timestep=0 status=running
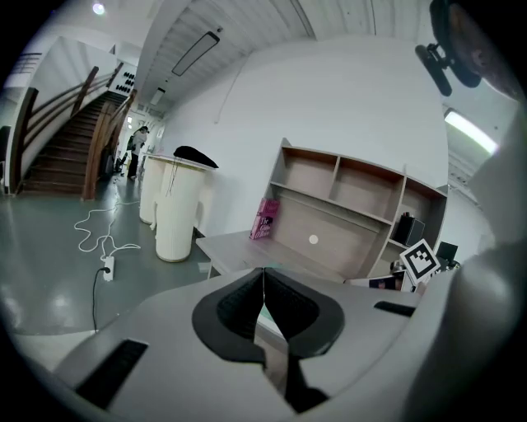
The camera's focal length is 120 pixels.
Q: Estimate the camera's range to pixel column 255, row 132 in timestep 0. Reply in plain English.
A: Approximately 91.4 cm.
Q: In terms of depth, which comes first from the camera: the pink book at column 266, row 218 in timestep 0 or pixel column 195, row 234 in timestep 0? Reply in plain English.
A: The pink book at column 266, row 218 in timestep 0 is nearer.
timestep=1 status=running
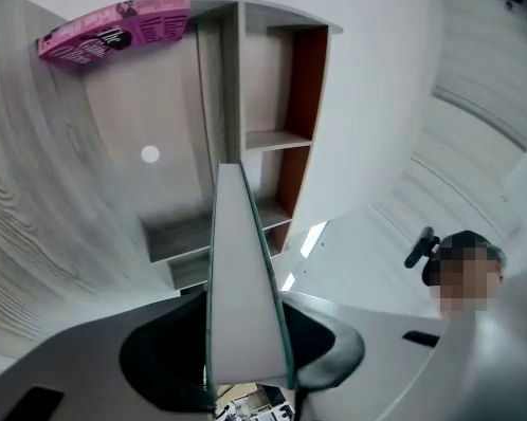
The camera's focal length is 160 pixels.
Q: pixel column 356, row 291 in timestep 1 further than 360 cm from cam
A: no
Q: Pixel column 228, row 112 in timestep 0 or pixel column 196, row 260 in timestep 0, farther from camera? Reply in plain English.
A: Probably pixel column 228, row 112 in timestep 0.
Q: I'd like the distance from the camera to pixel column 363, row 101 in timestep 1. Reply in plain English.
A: About 60.3 cm.
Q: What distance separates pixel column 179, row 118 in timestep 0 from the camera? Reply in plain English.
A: Roughly 204.7 cm.
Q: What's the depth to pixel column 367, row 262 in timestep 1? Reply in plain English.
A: It's roughly 217.3 cm from the lens.
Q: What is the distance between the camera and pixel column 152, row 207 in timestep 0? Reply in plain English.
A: Its depth is about 105.3 cm.
